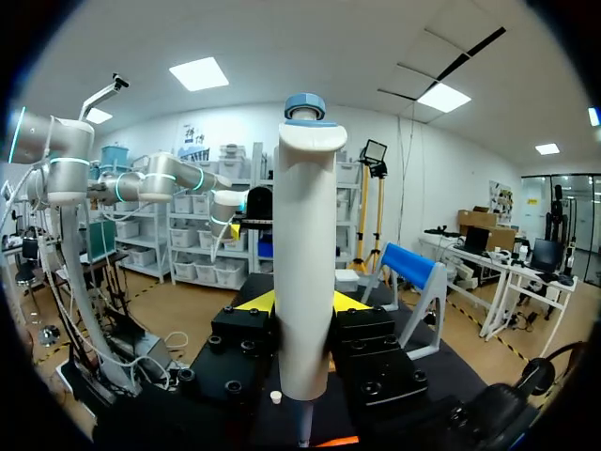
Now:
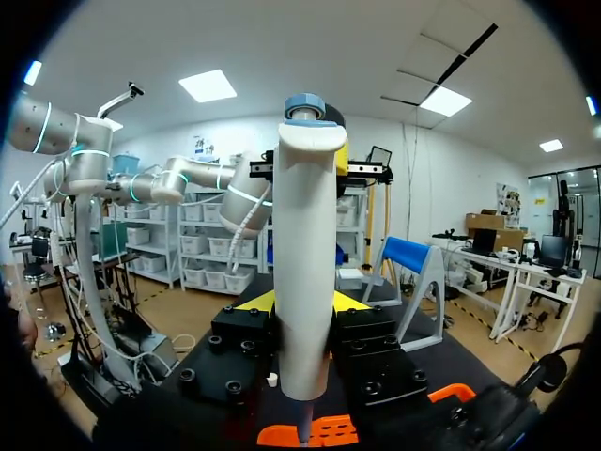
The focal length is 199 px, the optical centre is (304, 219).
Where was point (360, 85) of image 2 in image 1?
[357, 77]
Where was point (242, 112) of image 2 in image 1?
[234, 101]
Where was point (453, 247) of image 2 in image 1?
[445, 244]
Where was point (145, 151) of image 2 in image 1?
[134, 141]
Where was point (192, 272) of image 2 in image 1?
[182, 265]
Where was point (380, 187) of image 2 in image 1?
[374, 181]
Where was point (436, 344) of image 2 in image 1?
[432, 354]
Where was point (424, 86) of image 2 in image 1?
[423, 82]
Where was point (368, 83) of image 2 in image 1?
[366, 75]
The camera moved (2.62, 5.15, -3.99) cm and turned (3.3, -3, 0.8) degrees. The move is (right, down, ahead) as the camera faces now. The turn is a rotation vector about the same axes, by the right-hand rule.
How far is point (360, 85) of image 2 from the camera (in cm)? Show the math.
Match in image 1: (357, 77)
Lens distortion: too large to triangulate
Estimated depth ≈ 190.8 cm
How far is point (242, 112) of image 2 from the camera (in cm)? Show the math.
Match in image 1: (234, 101)
Lens distortion: too large to triangulate
Estimated depth ≈ 261.6 cm
